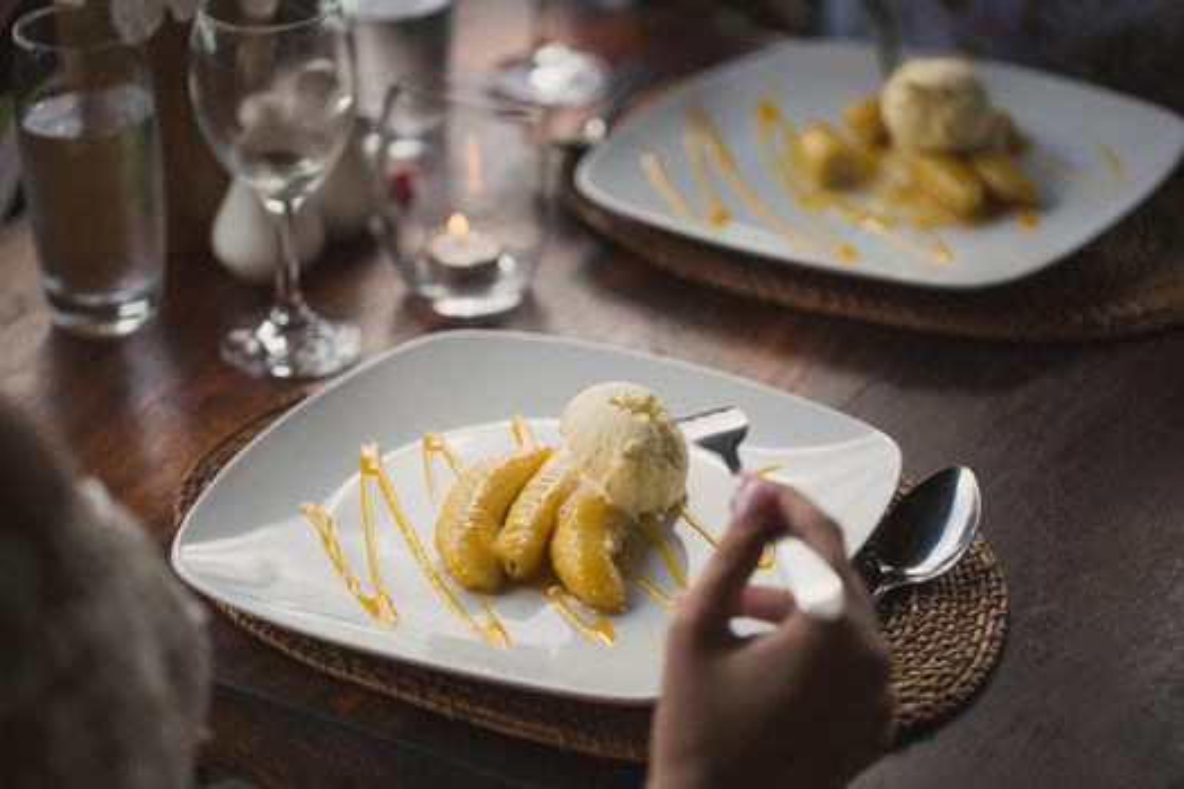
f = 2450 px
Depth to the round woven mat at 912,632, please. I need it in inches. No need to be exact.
The depth is 37 in.
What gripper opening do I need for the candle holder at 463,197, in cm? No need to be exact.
About 8 cm across.
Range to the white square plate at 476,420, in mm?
About 1061 mm from the camera.
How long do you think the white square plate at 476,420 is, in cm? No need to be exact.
It's about 30 cm long.
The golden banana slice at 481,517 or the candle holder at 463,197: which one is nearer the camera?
The golden banana slice is closer to the camera.
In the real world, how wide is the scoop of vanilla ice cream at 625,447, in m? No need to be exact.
0.06 m or so.
